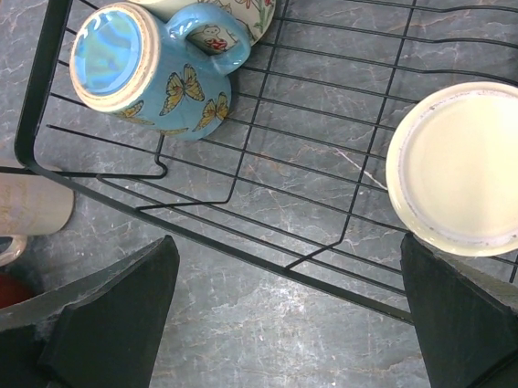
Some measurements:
[request] Facing the lens head-on, would the blue butterfly mug be off to your left or right?
1: right
2: left
[reply] 1
[request] Judged from the camera's view, is the sentence 'the blue butterfly mug is not on the gripper's right' true or false?
1: false
2: true
[reply] 2
